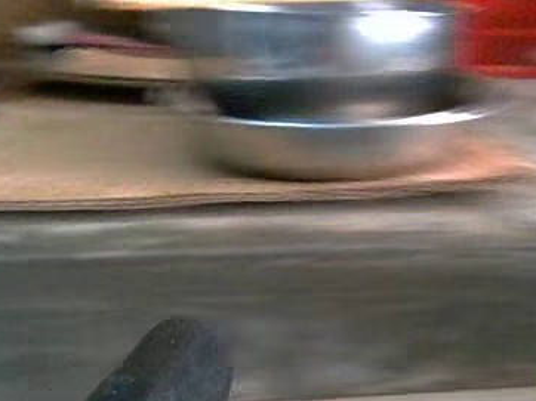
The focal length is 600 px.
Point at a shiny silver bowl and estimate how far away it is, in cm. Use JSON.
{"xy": [332, 59], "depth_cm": 25.5}
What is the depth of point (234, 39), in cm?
25.8
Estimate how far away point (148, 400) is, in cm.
7.1
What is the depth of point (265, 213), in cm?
24.8
